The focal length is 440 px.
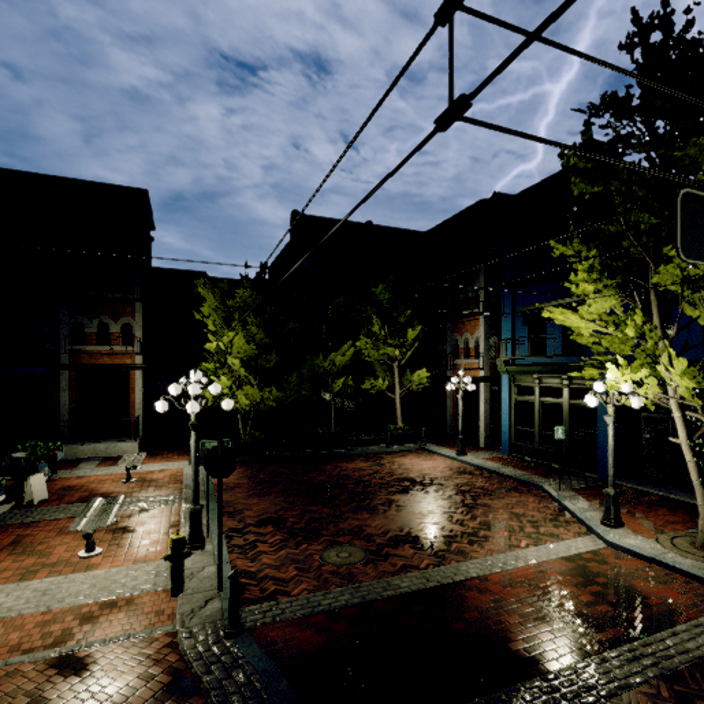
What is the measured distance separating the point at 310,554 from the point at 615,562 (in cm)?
615

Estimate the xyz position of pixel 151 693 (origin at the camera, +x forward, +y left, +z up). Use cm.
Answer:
(506, 232, -397)

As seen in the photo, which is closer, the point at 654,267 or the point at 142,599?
the point at 142,599

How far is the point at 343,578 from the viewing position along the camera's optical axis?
25.9ft

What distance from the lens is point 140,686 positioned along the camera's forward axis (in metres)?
5.15

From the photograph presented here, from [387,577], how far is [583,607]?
3305mm

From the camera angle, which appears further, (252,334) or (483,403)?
(483,403)

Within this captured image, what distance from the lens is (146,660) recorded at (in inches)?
221

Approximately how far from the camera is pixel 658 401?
9.27 meters

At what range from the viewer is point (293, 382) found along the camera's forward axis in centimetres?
1981

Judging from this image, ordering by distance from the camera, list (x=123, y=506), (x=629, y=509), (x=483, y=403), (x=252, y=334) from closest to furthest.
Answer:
(x=629, y=509) < (x=123, y=506) < (x=252, y=334) < (x=483, y=403)

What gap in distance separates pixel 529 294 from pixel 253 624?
52.3 feet

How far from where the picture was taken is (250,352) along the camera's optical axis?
18.4 metres

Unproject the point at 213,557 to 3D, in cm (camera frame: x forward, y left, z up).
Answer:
(867, 271, -407)

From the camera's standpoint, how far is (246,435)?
1901 centimetres

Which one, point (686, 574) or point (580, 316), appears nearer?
point (686, 574)

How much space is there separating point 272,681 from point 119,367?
19.8 meters

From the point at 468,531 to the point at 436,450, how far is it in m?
9.70

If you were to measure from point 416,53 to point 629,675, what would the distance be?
23.0 feet

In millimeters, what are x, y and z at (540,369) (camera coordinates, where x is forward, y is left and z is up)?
(16779, -7457, -727)

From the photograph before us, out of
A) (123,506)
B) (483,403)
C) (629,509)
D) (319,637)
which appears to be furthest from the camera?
(483,403)

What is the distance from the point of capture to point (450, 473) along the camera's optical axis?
15857mm

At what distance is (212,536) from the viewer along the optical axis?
9762mm
